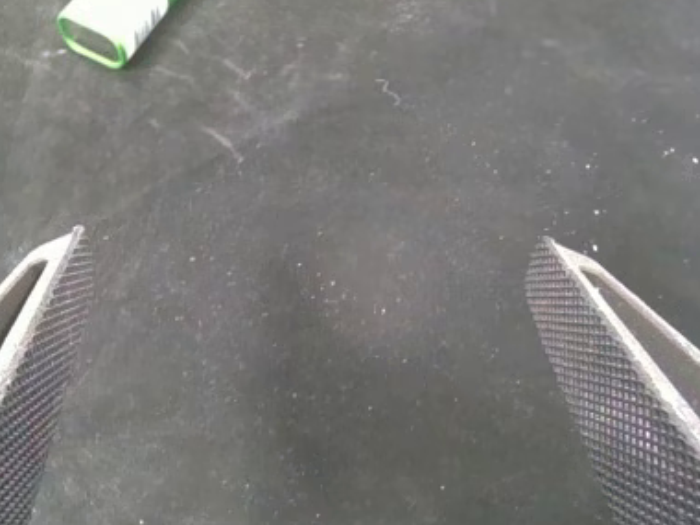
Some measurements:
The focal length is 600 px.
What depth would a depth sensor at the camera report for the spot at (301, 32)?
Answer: Approx. 10.4 inches.
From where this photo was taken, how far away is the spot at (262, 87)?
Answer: Approx. 9.7 inches.
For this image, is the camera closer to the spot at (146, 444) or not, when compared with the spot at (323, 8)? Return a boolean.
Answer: True
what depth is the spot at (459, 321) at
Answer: Approx. 8.5 inches.
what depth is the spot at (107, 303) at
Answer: Approx. 7.8 inches.
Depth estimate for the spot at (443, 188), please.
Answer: Approx. 9.4 inches.
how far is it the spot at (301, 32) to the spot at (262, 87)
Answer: Approx. 1.4 inches.
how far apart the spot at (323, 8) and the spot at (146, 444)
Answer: Approx. 7.9 inches.
